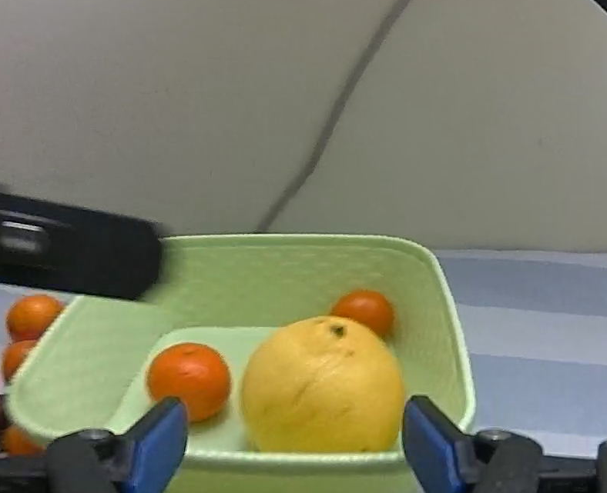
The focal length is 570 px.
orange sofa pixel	Not in view.
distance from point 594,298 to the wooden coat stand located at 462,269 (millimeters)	Not in frame.
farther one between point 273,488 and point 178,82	point 178,82
